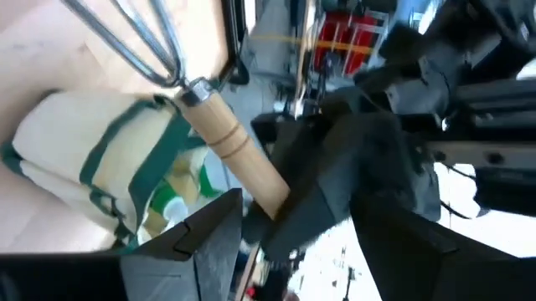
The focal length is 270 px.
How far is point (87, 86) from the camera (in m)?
0.296
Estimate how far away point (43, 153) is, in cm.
21.4
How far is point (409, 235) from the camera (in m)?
0.067
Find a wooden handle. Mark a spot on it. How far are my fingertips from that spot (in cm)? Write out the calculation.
Where the fingertips would meet: pixel (295, 197), depth ≈ 10.9 cm
Wooden handle: pixel (213, 120), depth ≈ 10.0 cm
Ahead = object depth − fingertip depth = 10.0 − 10.9 = -0.9 cm
Right of the fingertips ≈ -3.1 cm
Down from the fingertips ≈ -3.0 cm
Straight-line distance = √(ahead² + right² + down²) = √((-0.9)² + (-3.1)² + (-3.0)²) = 4.4 cm
